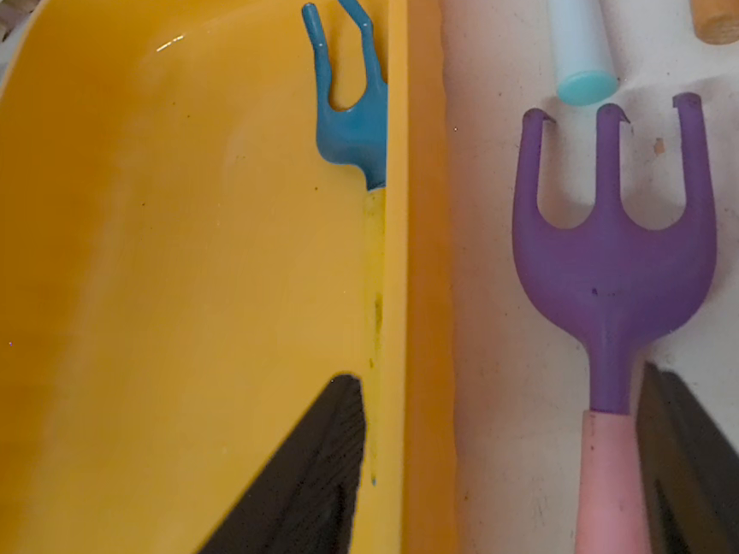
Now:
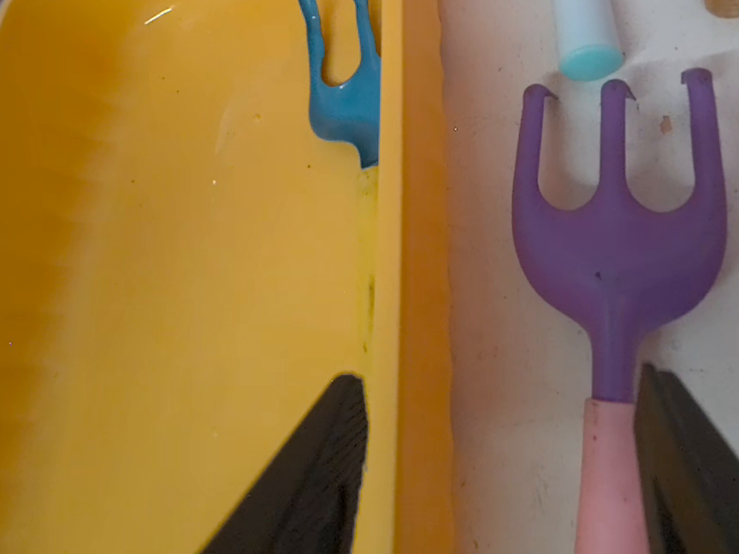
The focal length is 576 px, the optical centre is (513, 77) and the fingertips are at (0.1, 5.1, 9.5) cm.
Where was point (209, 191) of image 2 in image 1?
[218, 213]
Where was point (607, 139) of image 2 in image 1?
[603, 161]
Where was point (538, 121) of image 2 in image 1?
[537, 144]
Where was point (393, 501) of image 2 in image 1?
[400, 511]
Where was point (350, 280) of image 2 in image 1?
[357, 299]
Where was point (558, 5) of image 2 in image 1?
[556, 33]
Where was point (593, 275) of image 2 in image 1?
[589, 292]
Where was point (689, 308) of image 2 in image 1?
[682, 322]
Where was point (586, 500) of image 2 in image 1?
[584, 510]
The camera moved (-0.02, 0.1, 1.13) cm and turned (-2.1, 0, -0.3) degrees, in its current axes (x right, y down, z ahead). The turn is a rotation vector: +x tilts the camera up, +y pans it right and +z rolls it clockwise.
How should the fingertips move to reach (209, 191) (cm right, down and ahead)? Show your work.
Match in image 1: (218, 213)
Lens distortion: small, but non-square pixels can throw off triangulation
Depth by eye ≈ 28.9 cm
Right of the camera ≈ -15.2 cm
Down from the camera ≈ 5.3 cm
Offset = (right, down, depth) - fingertips = (-15.2, 5.3, 28.9) - (0.1, 5.1, 9.5) = (-15.3, 0.2, 19.4) cm
Between the fingers? no
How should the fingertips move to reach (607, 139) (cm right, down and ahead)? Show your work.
Match in image 1: (603, 161)
Lens distortion: small
Corrected for the turn = (603, 161) rotated by (2.1, 0, 0.3) degrees = (602, 140)
Parallax in x = 602 - 607 = -5 px, too small to triangulate
Depth by eye ≈ 20.3 cm
Right of the camera ≈ 3.3 cm
Down from the camera ≈ 2.0 cm
Offset = (right, down, depth) - fingertips = (3.3, 2.0, 20.3) - (0.1, 5.1, 9.5) = (3.2, -3.1, 10.8) cm
Between the fingers? no
